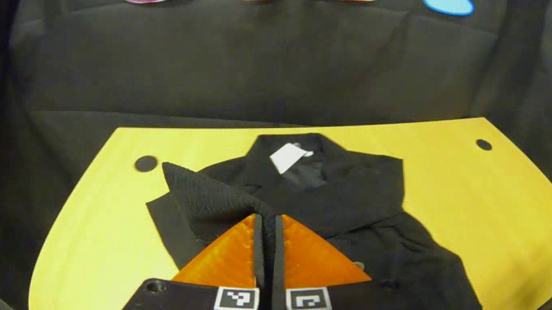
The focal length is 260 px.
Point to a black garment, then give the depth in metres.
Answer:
(370, 217), 0.341 metres

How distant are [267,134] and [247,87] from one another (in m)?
0.143

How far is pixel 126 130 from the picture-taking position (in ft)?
1.725

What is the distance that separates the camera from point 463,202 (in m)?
0.363

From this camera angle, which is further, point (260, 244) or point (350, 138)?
point (350, 138)

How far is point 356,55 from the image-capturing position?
1.632 ft

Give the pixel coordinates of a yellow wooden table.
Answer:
(507,201)

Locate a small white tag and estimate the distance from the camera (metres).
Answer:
[289, 157], 0.457 metres

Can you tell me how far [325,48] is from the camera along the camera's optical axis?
0.490 meters

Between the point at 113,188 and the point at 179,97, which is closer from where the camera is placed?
the point at 113,188

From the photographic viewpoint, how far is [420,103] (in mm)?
568

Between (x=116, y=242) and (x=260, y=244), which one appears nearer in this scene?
(x=260, y=244)

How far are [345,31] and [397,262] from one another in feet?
1.615

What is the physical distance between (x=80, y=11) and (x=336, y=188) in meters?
0.770

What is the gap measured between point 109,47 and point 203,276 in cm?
66.4

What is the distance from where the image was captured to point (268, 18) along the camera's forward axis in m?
0.451

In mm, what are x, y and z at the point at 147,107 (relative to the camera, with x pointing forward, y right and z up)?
(595, -336, 128)

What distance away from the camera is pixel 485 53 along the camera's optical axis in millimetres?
465

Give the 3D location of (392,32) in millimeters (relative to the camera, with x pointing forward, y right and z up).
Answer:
(458, 262, 294)

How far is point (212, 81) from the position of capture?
55.2 centimetres
